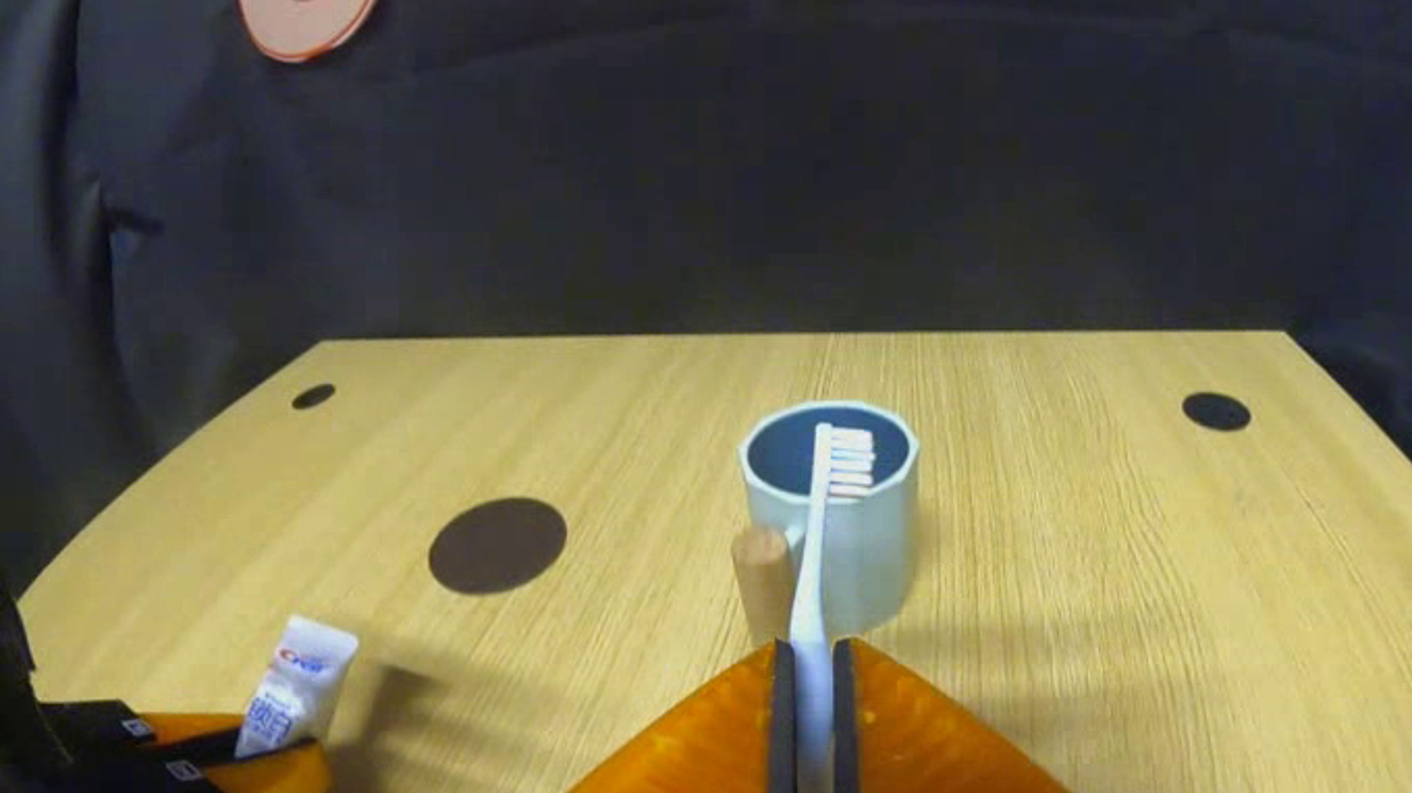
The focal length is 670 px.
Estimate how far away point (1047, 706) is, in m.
0.228
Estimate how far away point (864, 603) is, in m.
0.272
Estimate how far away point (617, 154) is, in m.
0.472
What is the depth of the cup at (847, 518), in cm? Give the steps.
True size ~ 6.3 cm
Opposite edges: (752, 518), (912, 518)
Size in pixels = 912 - 752 = 160 px
Depth = focal length * true size / size in pixels = 670 * 6.3 / 160 = 26.4 cm
